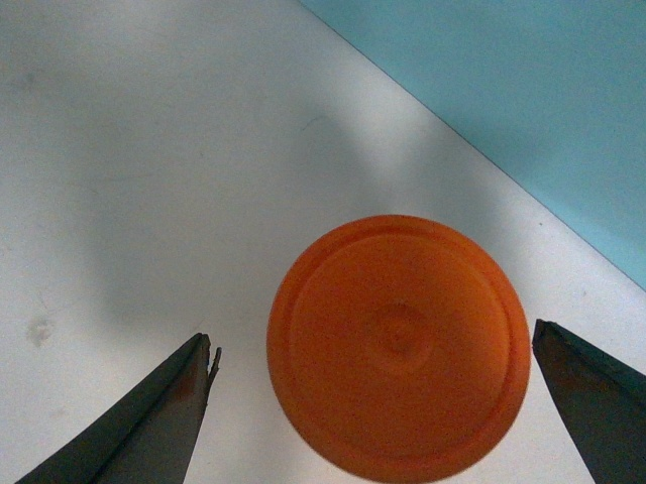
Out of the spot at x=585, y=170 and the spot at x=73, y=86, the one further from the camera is the spot at x=73, y=86.
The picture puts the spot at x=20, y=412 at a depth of 14.3 centimetres.
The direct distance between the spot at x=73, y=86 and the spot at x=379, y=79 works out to 13.8 centimetres.
